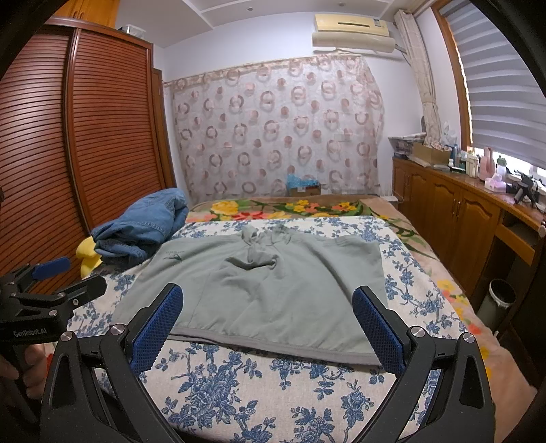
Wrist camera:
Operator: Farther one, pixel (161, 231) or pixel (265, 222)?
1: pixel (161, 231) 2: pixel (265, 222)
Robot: 2
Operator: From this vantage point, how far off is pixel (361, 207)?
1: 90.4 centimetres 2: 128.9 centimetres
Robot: 2
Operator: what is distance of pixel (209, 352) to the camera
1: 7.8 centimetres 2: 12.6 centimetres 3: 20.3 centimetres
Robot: 3
